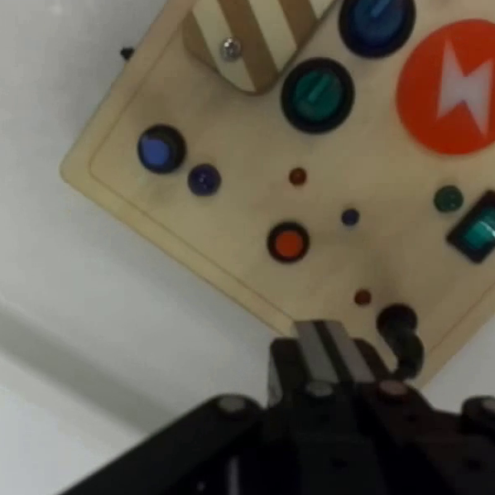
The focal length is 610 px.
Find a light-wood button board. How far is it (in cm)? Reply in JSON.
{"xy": [237, 226], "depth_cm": 20.3}
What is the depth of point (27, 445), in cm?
27.3
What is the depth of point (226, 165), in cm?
19.7
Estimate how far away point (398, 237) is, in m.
0.202
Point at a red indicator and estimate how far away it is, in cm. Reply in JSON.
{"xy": [363, 298], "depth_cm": 20.8}
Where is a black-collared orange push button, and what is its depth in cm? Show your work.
Pixel: (289, 243)
Endpoints: (266, 242), (309, 242)
Apparent size = 309 - 266 = 43 px
Real size ~ 1.4 cm
Depth = focal length * real size / apparent size = 610 * 1.4 / 43 = 19.9 cm
